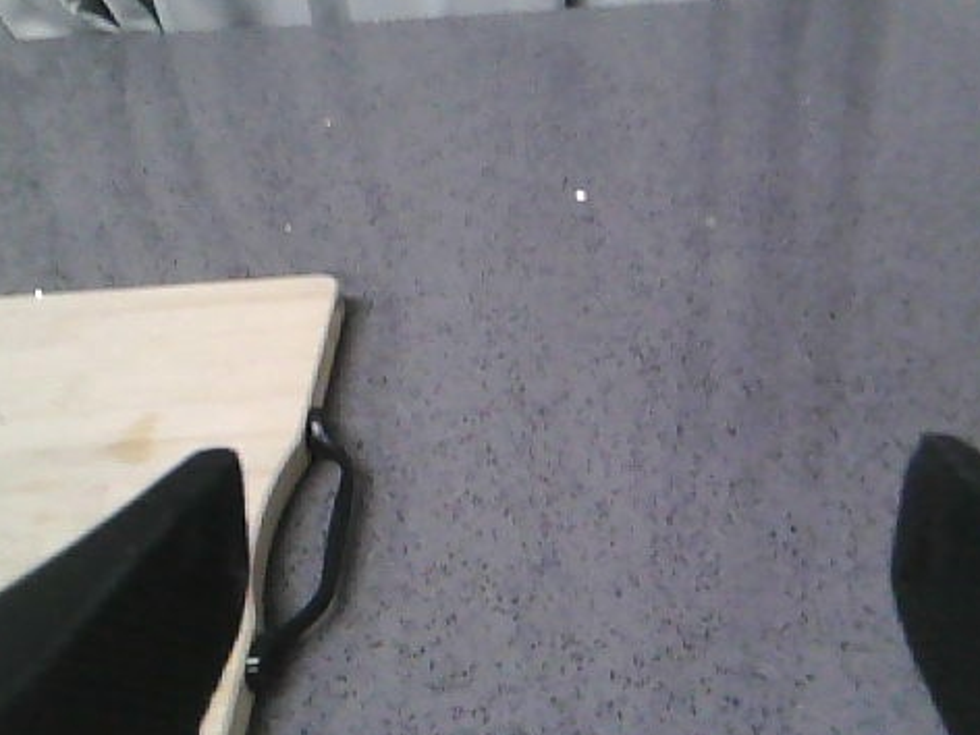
How far is the cutting board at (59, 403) in front of your fingers, counting only the direction they point? Report lengths in inches. -> 10.5
What's the horizontal offset of the cutting board from the tool tip in this view? Report lengths in inches. -> 8.2 left
